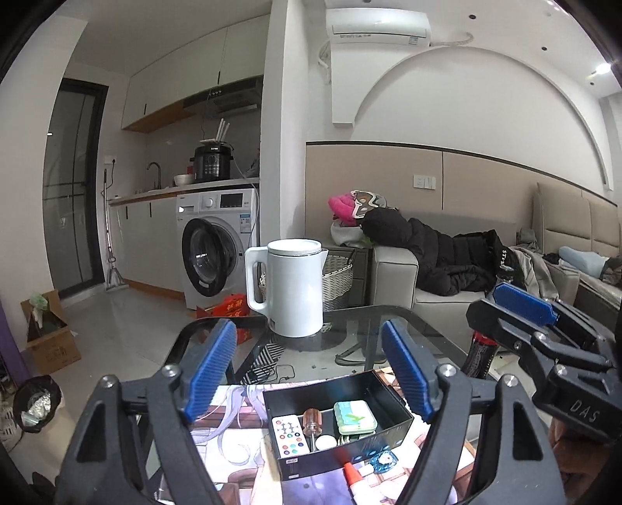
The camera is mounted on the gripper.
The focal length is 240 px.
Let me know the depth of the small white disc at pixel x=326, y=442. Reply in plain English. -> The small white disc at pixel x=326, y=442 lies at roughly 10.5 inches from the camera.
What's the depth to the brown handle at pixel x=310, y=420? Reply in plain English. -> In camera coordinates, the brown handle at pixel x=310, y=420 has a depth of 11.5 inches.
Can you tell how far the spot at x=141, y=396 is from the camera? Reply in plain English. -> The spot at x=141, y=396 has a depth from the camera of 2.4 inches.
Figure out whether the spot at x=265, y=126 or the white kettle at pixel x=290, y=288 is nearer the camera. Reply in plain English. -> The nearer to the camera, of the white kettle at pixel x=290, y=288 and the spot at x=265, y=126, is the white kettle at pixel x=290, y=288.
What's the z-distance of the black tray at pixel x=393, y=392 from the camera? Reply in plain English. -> Along the camera's viewing axis, the black tray at pixel x=393, y=392 is 11.2 inches out.
